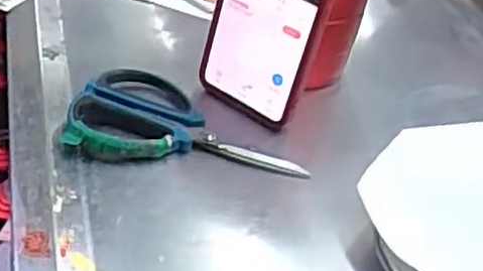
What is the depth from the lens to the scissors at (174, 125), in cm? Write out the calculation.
Opposite edges: (66, 147), (302, 168)
Physical size across the line of sight ≈ 16.4 cm
Size in the image = √((302 - 66)² + (168 - 147)²) = 237 px
Focal length ≈ 710 px
Depth = focal length · physical size / size in the image = 710 · 16.4 / 237 = 49.1 cm
